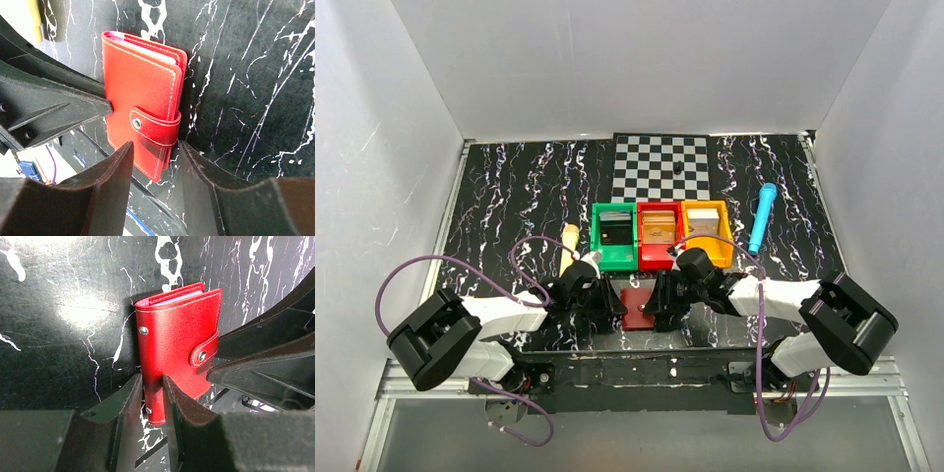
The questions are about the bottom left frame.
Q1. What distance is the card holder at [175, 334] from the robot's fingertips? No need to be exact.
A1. around 4 cm

